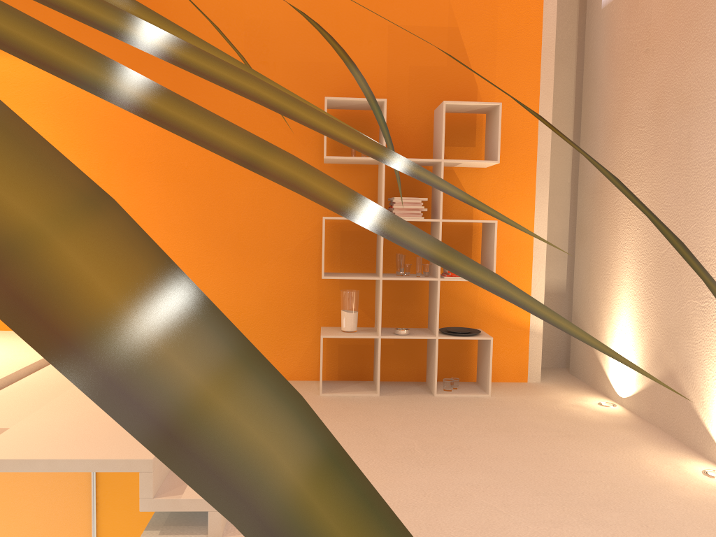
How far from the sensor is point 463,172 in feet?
15.0

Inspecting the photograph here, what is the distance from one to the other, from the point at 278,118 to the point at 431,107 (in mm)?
1112

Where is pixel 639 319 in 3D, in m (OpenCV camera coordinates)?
(1.78, 0.32, 3.93)

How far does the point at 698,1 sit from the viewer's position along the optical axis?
3.36m

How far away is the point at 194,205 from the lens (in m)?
4.47

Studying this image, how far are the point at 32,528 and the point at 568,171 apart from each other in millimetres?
4553

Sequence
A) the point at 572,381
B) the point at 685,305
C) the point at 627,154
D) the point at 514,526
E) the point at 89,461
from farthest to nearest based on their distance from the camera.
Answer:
the point at 572,381
the point at 627,154
the point at 685,305
the point at 514,526
the point at 89,461

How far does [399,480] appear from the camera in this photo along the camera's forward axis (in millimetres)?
2861

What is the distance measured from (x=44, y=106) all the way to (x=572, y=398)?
4215mm

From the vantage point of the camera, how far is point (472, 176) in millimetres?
4565

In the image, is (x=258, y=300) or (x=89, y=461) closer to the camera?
(x=89, y=461)

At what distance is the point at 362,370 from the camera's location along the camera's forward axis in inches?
182

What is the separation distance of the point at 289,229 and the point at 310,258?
26cm

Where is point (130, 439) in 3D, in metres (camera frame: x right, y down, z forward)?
(-0.91, 0.68, 2.47)

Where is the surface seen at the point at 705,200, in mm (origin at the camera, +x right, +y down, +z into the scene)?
(1832, -359, 3266)

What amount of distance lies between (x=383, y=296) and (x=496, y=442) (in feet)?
5.03

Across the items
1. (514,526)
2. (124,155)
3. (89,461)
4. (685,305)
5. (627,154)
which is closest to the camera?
(89,461)

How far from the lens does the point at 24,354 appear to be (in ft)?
12.2

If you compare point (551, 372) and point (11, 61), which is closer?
point (11, 61)

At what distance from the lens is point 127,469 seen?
7.44 ft

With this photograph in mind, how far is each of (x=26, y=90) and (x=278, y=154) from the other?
4.88 m

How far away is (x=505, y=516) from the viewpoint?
252cm
